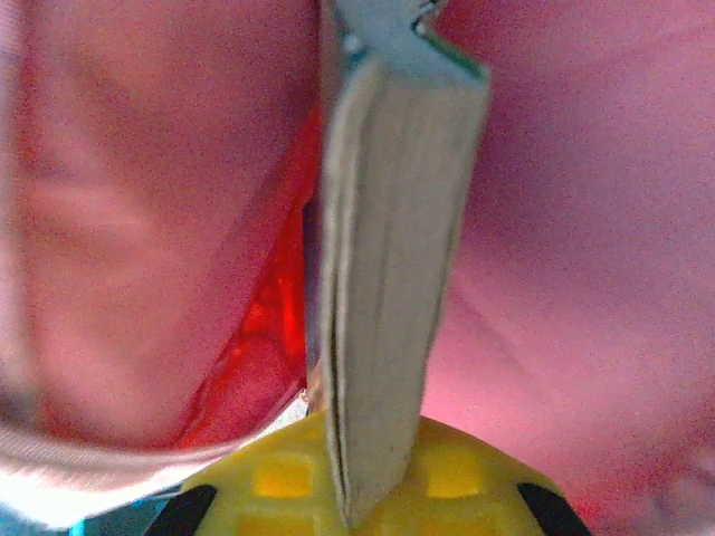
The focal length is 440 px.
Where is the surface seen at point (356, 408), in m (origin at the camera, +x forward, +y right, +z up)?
(0.060, 0.000, -0.019)

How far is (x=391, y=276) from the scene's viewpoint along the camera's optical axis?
0.055 m

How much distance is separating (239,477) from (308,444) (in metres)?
0.013

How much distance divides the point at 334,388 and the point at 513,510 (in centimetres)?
2.8

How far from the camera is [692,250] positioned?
12.7 centimetres

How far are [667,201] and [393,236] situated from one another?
11.8 cm

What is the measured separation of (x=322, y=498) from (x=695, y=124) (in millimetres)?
139

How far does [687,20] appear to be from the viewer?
0.393 feet

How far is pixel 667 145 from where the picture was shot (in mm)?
128

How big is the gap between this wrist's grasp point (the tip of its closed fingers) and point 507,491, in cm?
3.9

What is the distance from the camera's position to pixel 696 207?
125mm

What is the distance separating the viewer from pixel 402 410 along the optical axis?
0.215 feet

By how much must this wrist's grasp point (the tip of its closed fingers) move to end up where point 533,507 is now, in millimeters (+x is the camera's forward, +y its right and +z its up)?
(-37, 21, 4)

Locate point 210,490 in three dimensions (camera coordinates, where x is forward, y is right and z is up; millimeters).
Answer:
(61, -21, -31)

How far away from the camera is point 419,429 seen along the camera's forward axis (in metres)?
0.078

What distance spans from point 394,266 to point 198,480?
0.141 feet

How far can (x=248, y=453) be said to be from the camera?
0.234 feet

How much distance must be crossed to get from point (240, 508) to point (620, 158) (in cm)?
14.3

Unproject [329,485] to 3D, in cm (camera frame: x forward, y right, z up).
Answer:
(6.3, -0.4, -3.1)

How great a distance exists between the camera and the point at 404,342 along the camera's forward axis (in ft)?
0.199
